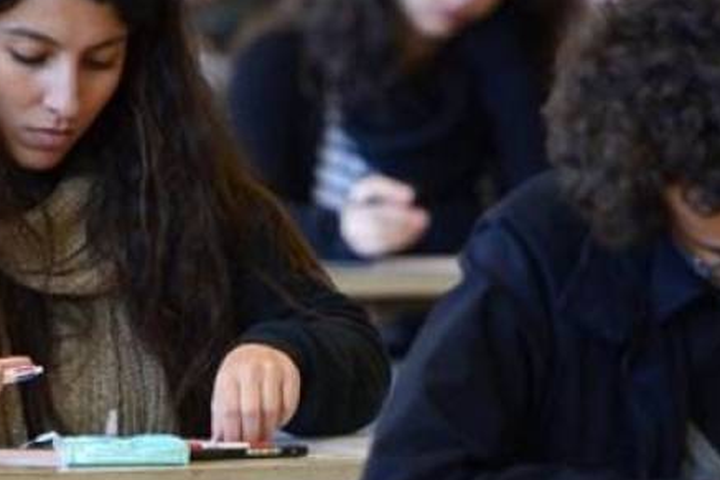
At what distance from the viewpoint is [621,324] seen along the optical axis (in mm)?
6568

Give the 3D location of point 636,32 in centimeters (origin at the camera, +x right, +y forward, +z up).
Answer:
(26, 645, 20)

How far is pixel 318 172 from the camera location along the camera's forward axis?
11.7 meters

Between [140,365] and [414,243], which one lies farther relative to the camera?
[414,243]

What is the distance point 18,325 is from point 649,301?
132 cm

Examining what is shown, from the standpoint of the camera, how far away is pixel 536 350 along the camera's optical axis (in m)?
6.56

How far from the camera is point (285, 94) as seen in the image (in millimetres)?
11689

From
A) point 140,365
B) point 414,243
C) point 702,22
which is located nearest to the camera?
point 702,22

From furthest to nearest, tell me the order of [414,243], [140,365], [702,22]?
[414,243] → [140,365] → [702,22]

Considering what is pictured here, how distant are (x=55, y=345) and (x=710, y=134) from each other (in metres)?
1.60

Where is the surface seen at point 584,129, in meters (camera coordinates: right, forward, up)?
(0.21, 6.46, 0.10)

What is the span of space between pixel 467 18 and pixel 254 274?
4.07 m

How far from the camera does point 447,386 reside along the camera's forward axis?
6443 millimetres

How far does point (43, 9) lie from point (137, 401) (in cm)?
46

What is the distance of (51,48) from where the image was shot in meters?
7.70

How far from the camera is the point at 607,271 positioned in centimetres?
659

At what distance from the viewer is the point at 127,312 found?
25.5ft

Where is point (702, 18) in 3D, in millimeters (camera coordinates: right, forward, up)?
(324, 6450, 208)

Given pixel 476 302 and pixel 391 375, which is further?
pixel 391 375

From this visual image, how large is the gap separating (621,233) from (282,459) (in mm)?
911

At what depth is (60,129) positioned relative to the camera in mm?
7713

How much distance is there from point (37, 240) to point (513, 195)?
116cm

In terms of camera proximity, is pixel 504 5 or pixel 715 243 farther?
pixel 504 5
